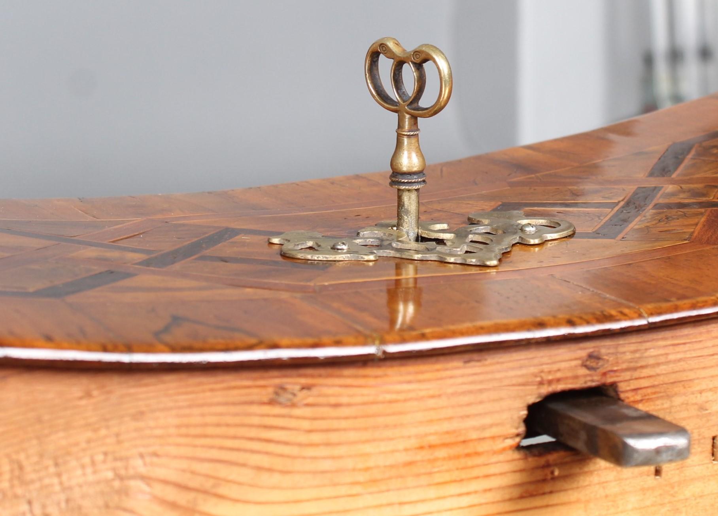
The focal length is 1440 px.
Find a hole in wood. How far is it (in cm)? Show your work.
Position in the image: (548, 441)
Edge pixels: (520, 449), (612, 385)
Size in pixels = √((612 − 520)² + (449 − 385)²) = 112 px
Physical size ≈ 3.4 cm
Depth = focal length × physical size / size in pixels = 1440 × 3.4 / 112 = 43.7 cm
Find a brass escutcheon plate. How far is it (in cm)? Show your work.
Position in the image: (431, 239)
Edge pixels: (269, 241), (575, 231)
Size in pixels = √((575 − 269)² + (241 − 231)²) = 306 px
Physical size ≈ 10.6 cm
Depth = focal length × physical size / size in pixels = 1440 × 10.6 / 306 = 49.9 cm
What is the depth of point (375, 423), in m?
0.408
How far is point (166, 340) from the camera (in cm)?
39.1
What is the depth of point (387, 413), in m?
0.408
